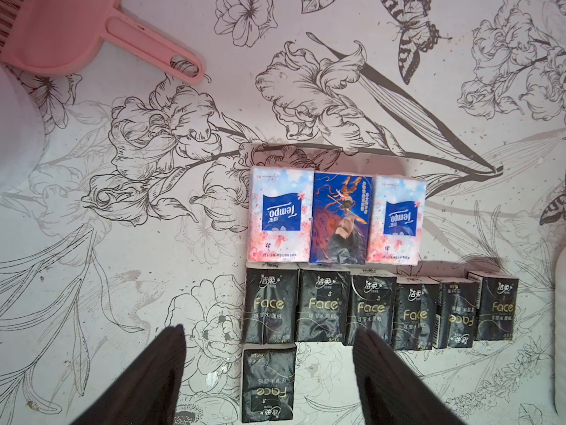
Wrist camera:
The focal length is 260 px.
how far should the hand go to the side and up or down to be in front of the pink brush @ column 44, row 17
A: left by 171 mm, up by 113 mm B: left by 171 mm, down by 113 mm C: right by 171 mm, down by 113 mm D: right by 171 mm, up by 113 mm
A
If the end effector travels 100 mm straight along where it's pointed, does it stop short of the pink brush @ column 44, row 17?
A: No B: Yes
B
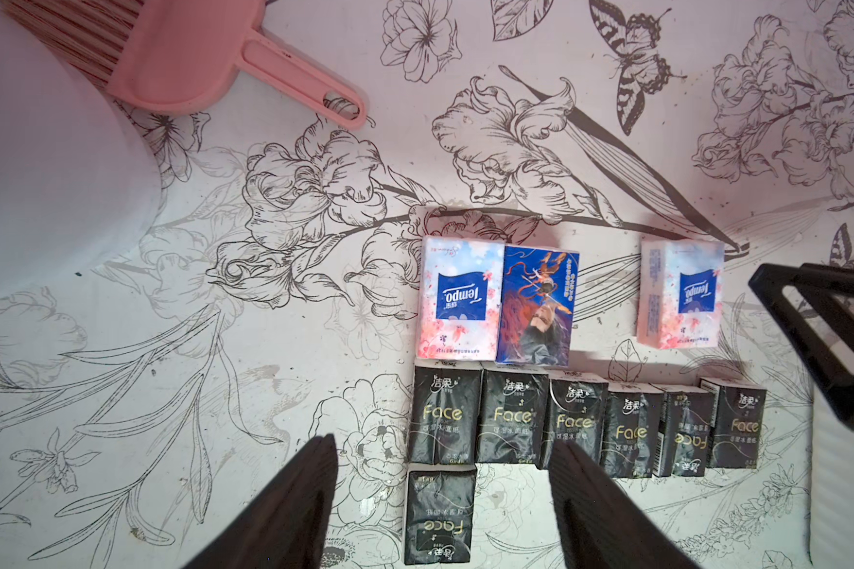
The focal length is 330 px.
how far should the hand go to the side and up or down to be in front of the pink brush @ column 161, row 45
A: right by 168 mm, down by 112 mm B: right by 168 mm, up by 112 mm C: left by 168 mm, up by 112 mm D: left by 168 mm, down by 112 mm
C
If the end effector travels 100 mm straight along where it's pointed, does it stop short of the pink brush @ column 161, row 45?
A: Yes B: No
A
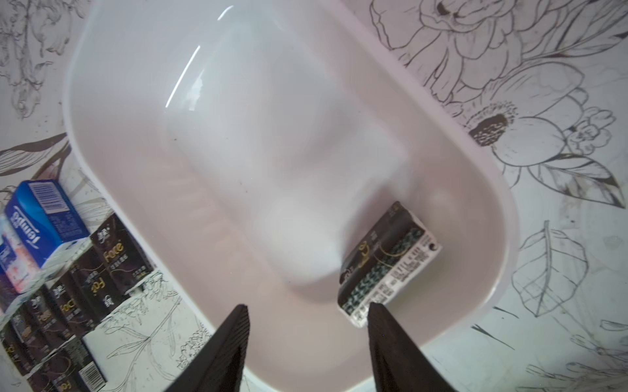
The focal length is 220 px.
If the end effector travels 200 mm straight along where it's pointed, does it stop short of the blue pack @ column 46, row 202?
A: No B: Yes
A
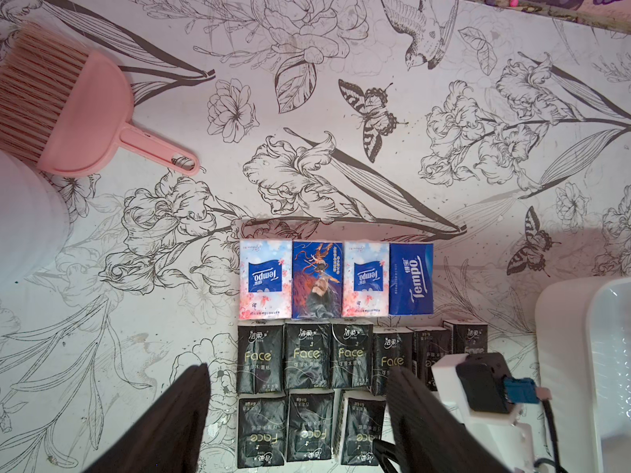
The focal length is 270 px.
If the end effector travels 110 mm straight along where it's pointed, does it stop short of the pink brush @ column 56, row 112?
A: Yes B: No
A
